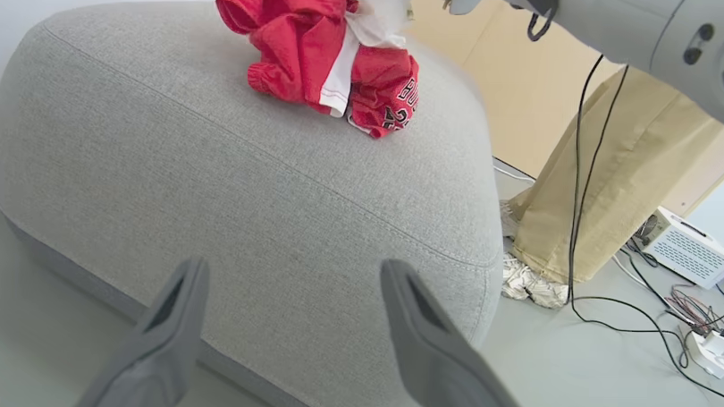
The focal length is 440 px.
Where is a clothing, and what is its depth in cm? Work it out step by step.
Location: (303, 0)
Edge pixels: (223, 21), (402, 21)
Size in the image = 402 - 223 = 179 px
True size ~ 16.6 cm
Distance from the camera = focal length * true size / size in the image = 440 * 16.6 / 179 = 40.8 cm
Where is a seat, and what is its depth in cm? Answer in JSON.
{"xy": [232, 168], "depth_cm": 40.0}
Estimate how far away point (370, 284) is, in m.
0.40
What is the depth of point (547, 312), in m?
1.14
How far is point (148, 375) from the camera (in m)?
0.08
